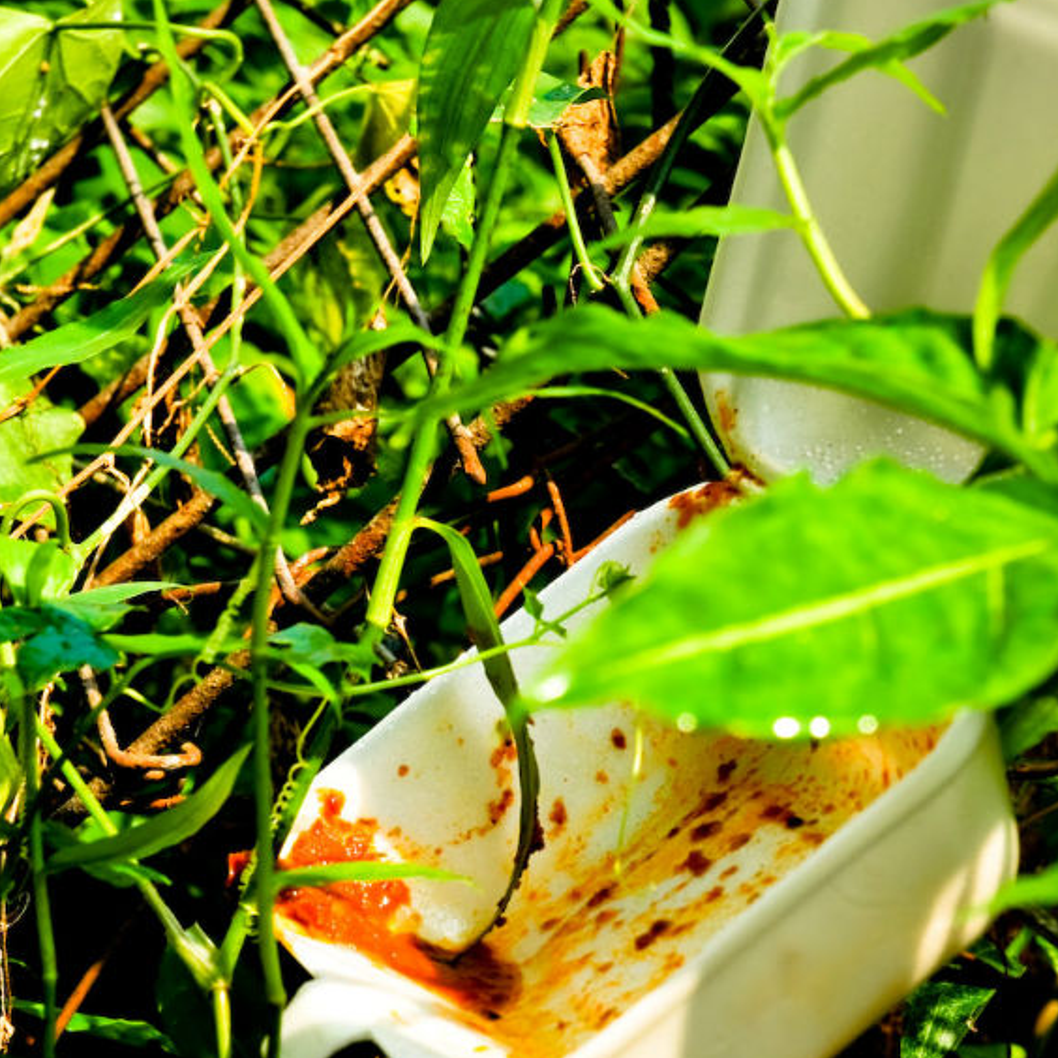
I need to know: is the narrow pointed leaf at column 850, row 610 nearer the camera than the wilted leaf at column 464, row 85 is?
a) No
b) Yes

b)

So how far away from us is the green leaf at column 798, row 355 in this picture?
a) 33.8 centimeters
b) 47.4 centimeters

a)

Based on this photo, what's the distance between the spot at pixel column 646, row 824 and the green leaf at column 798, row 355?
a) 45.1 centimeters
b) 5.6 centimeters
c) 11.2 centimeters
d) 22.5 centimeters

d)

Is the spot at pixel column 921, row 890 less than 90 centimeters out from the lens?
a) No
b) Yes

b)

